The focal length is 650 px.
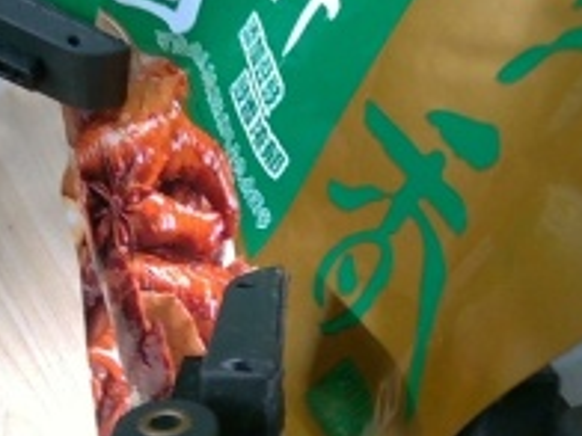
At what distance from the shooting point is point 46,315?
0.217 m

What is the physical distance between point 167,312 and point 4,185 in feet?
0.506

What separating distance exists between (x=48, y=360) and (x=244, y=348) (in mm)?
153

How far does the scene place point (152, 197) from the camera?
0.153 m

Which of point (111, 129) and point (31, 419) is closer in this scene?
point (111, 129)

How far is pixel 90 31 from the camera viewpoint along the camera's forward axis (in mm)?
155

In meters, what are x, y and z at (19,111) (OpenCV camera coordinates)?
(-0.119, -0.046, 0.286)

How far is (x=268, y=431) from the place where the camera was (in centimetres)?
7.2

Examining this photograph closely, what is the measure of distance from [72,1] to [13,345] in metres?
0.119

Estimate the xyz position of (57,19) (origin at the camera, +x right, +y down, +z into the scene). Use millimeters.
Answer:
(-55, -46, 155)

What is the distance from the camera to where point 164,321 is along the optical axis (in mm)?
142

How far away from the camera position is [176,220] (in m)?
0.149

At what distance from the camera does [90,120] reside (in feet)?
0.549

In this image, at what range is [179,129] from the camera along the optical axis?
156 mm

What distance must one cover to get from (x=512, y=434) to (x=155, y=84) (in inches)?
4.70

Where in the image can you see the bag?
(488, 197)
